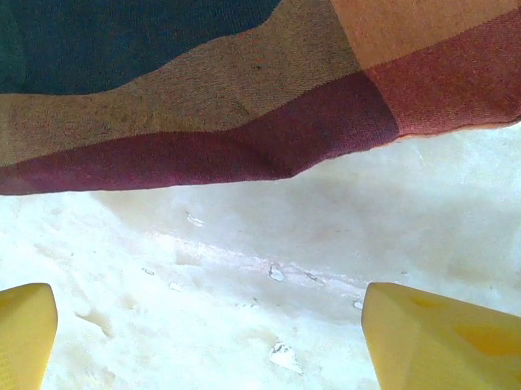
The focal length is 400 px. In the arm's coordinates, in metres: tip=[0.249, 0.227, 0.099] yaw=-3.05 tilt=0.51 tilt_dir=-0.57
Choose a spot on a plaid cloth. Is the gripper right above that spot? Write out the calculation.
Plaid cloth: at (74, 49)
Going straight down, the gripper lands at: (288, 206)
Offset right in the image ≈ -0.090 m
Offset up in the image ≈ 0.070 m
Image right, in the arm's axes = (cos(yaw), sin(yaw)) = (cos(-3.05), sin(-3.05)) = (-0.996, -0.091)
Image up, in the arm's axes = (-sin(yaw), cos(yaw)) = (0.091, -0.996)
Move = offset right × image right + offset up × image up = -0.090 × (-0.996, -0.091) + 0.070 × (0.091, -0.996) = (0.096, -0.062) m
New position = tip + move = (0.249, 0.227) + (0.096, -0.062) = (0.345, 0.165) m
Length of the move = √(0.096² + (-0.062)²) = 0.114 m
Lined up (within 0.02 m)? 0.114 ≥ 0.02, so no
